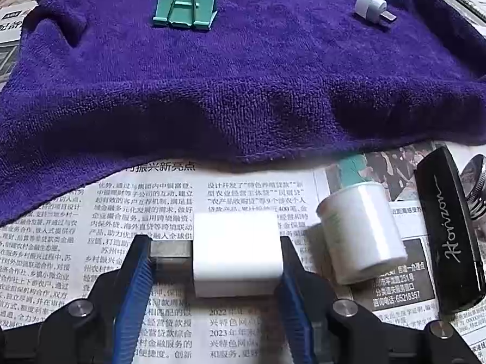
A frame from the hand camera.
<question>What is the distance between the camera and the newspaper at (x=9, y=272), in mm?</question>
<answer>119 mm or so.</answer>
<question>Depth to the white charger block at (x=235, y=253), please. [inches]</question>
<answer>3.9 in or so.</answer>
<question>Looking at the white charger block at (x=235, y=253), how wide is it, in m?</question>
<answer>About 0.028 m.</answer>
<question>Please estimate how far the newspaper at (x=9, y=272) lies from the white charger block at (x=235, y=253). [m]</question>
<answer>Best guess: 0.098 m.</answer>
